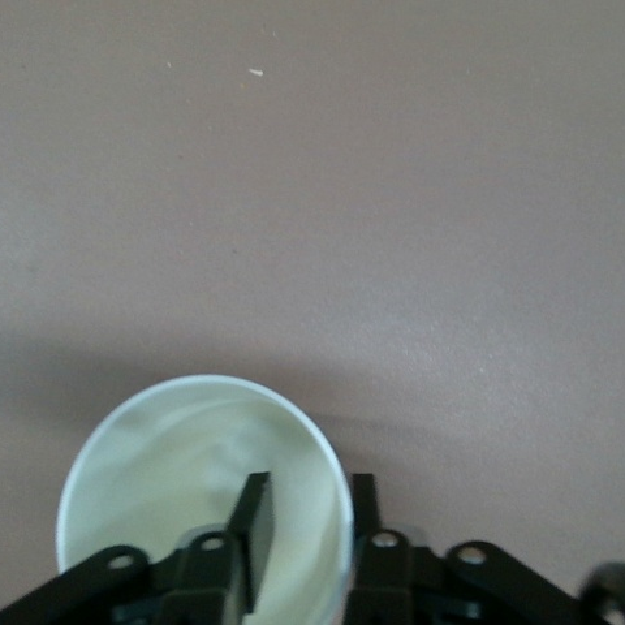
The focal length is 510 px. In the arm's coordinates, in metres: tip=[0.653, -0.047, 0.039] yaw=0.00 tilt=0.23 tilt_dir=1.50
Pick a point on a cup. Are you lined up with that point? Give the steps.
Cup: at (160, 472)
Where the gripper would land: (313, 486)
Error right in the image ≈ -0.050 m
Error up in the image ≈ 0.008 m
Image right, in the arm's axes = (cos(yaw), sin(yaw)) = (cos(0.00), sin(0.00)) = (1.000, 0.000)
Image up, in the arm's axes = (-sin(yaw), cos(yaw)) = (0.000, 1.000)
Move = error right · image right + error up · image up = -0.050 · (1.000, 0.000) + 0.008 · (0.000, 1.000) = (-0.050, 0.008) m
Target = tip + move = (0.653, -0.047) + (-0.050, 0.008) = (0.603, -0.039) m
Distance to move = √((-0.050)² + 0.008²) = 0.051 m
Lined up (within 0.02 m)? 0.051 ≥ 0.02, so no
